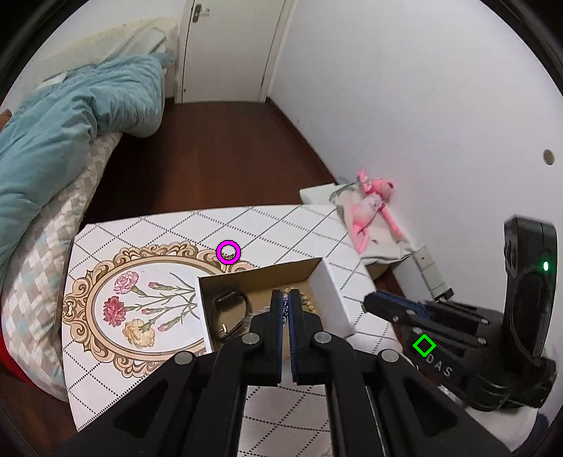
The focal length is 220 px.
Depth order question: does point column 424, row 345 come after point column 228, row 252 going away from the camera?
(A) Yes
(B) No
B
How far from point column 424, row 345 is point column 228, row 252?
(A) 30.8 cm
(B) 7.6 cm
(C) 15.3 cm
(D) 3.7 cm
A
